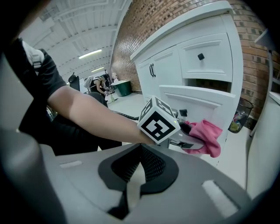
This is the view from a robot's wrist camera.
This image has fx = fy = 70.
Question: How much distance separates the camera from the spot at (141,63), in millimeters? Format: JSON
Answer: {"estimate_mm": 679}

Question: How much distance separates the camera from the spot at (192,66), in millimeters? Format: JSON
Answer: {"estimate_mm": 276}

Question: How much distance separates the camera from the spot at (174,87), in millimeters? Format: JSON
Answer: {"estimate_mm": 235}

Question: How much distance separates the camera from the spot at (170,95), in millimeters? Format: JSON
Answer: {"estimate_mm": 275}

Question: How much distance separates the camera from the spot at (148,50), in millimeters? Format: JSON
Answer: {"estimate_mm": 479}

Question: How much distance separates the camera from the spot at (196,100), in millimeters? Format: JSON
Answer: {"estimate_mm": 175}

